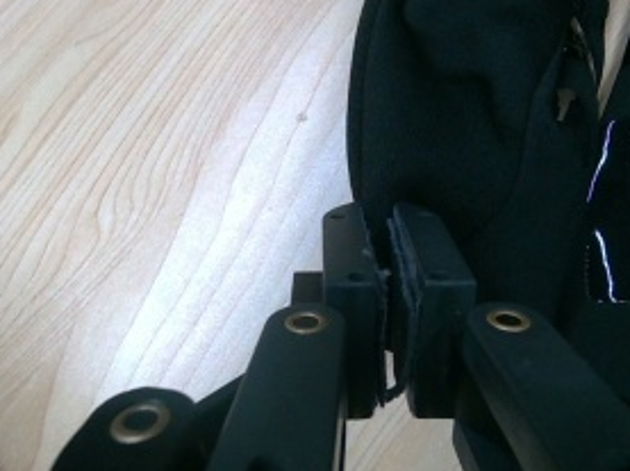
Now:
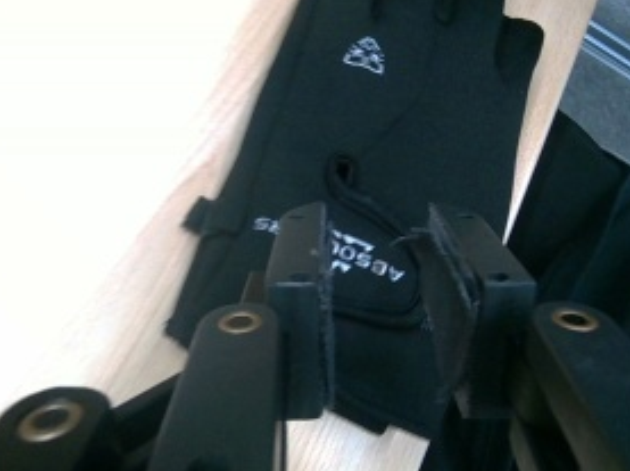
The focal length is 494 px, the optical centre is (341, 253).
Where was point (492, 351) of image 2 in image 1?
on the gripper
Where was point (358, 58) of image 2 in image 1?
moved
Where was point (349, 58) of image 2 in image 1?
moved
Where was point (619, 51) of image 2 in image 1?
out of view
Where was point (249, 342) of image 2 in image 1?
on the gripper
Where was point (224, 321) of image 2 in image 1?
on the gripper
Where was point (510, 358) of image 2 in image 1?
on the gripper
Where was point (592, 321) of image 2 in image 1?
on the gripper
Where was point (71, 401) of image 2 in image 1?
on the gripper
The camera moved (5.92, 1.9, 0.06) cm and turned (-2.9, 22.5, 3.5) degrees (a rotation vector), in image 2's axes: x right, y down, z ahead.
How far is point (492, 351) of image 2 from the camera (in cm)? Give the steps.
In image 1: it moves with the camera, so can't triangulate
Depth ≈ 8.3 cm
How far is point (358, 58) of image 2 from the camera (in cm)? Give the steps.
In image 1: it moved, so can't triangulate
Depth ≈ 19.0 cm
